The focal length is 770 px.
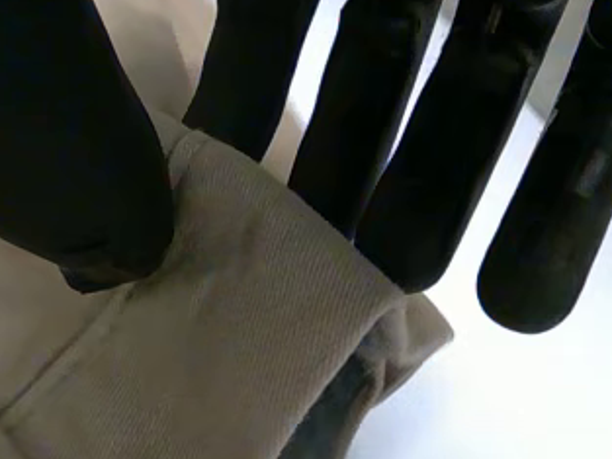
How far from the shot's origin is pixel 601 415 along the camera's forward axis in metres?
0.354

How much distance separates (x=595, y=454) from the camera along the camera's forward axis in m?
0.329

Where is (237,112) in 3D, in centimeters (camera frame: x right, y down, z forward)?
(-1.3, -2.2, 14.9)

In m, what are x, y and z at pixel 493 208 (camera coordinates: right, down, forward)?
(0.107, -0.012, 0.446)

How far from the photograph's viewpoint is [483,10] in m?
0.129

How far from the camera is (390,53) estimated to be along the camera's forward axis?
5.51 inches

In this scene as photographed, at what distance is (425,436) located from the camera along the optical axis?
277 mm

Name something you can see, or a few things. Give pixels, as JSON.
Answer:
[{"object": "waistband", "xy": [200, 352]}]

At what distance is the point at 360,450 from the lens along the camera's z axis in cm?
25.5

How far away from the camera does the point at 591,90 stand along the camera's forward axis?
122 millimetres

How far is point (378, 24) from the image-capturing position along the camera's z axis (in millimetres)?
139
